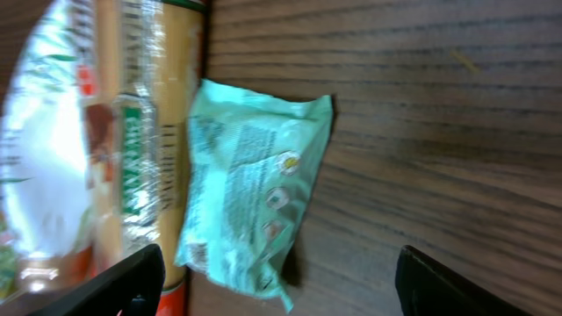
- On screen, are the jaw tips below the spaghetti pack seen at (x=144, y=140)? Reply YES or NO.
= YES
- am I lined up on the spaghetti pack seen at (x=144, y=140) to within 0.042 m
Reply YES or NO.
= NO
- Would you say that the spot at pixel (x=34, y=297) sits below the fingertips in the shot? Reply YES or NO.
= YES
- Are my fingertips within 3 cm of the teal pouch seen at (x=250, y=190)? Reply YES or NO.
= NO
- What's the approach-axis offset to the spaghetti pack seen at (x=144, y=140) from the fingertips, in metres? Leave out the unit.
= 0.078
